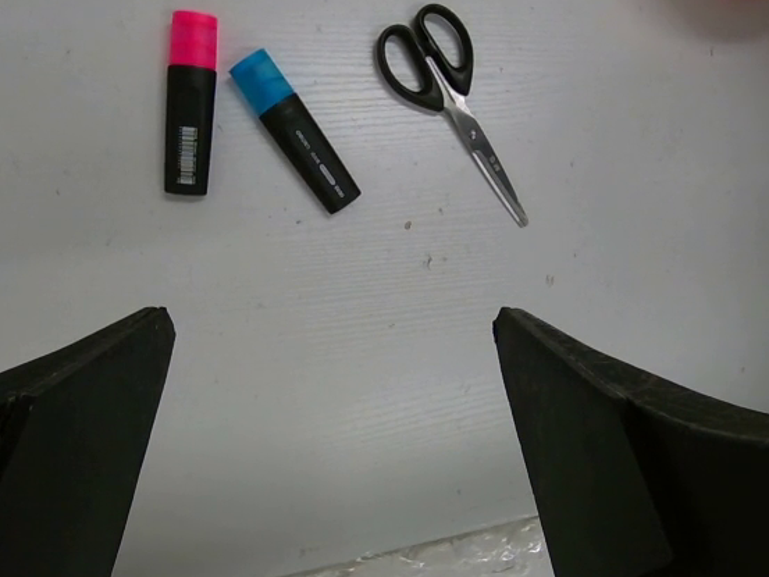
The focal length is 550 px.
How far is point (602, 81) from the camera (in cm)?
38.4
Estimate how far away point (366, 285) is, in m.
0.344
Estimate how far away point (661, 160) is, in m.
0.394
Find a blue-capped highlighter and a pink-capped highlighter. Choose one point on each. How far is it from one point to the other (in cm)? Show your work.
Blue-capped highlighter: pixel (274, 102), depth ≈ 31.7 cm
Pink-capped highlighter: pixel (193, 29), depth ≈ 30.7 cm
Offset across the image ≈ 5.9 cm
Depth offset = 31.7 - 30.7 = 1.0 cm
Total distance = √(offset across the image² + depth offset²) = √(5.9² + 1.0²) = 6.0 cm
